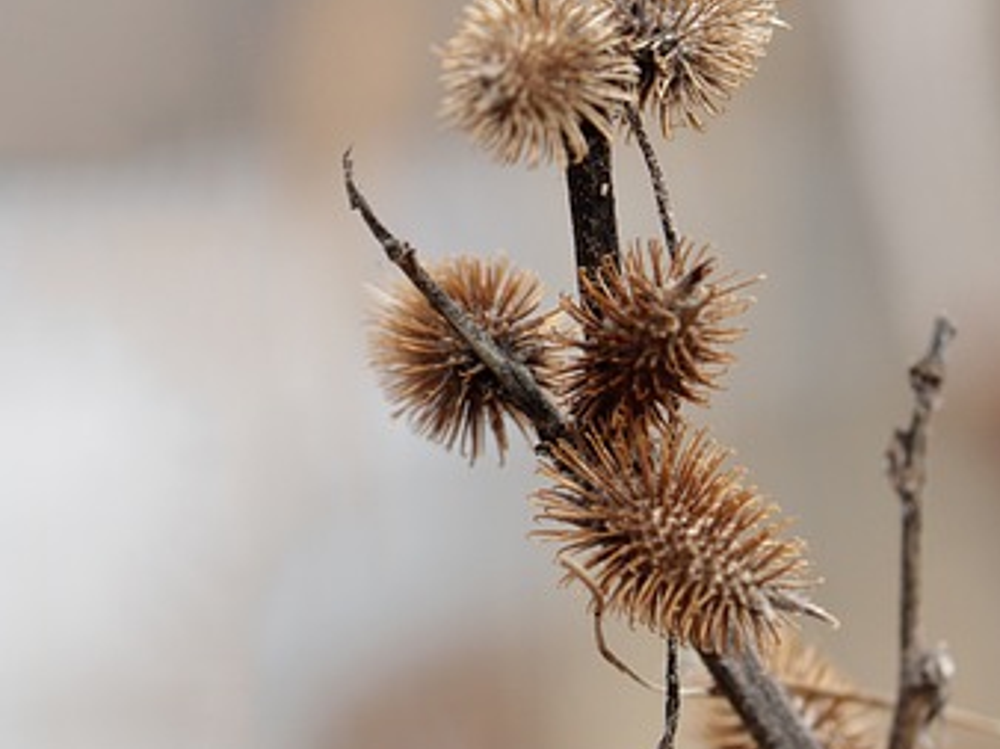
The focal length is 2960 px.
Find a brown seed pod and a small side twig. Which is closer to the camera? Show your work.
Brown seed pod: at (673, 537), depth ~ 21.9 cm
Small side twig: at (912, 649), depth ~ 25.4 cm
Comparison: 21.9 < 25.4
Closer to the camera: brown seed pod
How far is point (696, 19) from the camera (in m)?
0.225
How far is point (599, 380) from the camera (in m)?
0.223
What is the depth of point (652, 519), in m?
0.219
